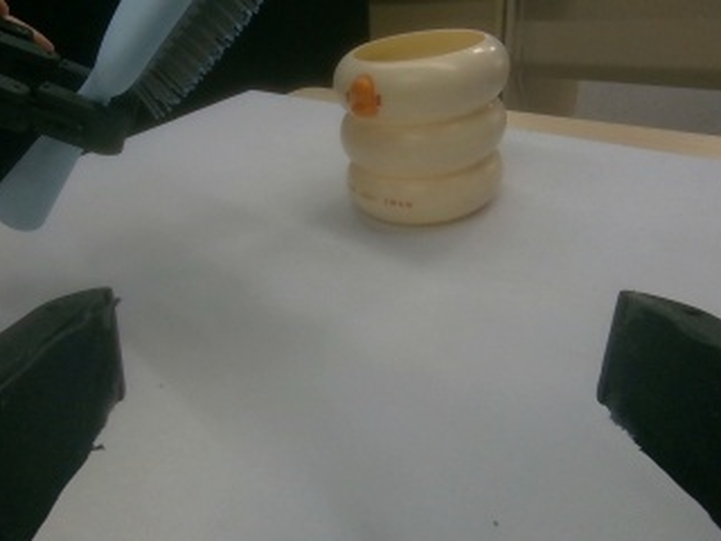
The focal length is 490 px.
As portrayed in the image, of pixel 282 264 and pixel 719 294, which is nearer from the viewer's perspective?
pixel 719 294

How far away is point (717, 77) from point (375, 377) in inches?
64.30

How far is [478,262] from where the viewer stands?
28.2 cm

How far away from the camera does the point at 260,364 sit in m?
0.229

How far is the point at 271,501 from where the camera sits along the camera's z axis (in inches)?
6.75

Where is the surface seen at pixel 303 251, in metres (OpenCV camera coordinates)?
(-0.037, -0.012, 0.309)

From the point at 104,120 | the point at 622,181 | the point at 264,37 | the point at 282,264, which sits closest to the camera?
the point at 104,120

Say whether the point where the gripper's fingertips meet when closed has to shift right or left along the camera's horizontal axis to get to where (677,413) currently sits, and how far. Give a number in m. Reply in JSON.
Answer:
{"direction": "right", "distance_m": 0.051}

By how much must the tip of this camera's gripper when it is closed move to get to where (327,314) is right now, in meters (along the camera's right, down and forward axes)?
(-0.015, 0.016, 0.143)

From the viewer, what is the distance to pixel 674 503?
165mm

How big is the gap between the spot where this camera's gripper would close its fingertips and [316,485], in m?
0.096

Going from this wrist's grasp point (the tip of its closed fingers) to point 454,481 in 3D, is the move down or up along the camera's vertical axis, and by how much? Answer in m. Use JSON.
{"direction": "down", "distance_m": 0.067}

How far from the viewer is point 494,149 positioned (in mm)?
308

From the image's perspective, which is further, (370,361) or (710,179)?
(710,179)

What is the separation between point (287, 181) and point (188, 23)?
20.2 centimetres

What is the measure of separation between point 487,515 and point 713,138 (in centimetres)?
40.8

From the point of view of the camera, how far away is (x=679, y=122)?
1755 mm

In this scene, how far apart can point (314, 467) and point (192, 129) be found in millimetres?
470

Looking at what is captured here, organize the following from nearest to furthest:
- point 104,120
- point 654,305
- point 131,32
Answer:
point 654,305
point 131,32
point 104,120

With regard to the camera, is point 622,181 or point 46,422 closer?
point 46,422

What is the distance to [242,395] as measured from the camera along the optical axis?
0.700ft

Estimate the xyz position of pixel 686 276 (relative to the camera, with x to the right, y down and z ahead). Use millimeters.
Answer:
(160, 3, 258)

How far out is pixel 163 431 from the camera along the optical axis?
0.200m

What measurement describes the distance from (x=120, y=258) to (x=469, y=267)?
231 millimetres

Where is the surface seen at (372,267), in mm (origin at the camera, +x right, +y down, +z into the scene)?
(6, -2, 287)

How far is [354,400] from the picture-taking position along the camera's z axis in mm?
208

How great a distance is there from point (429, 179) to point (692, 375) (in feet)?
0.760
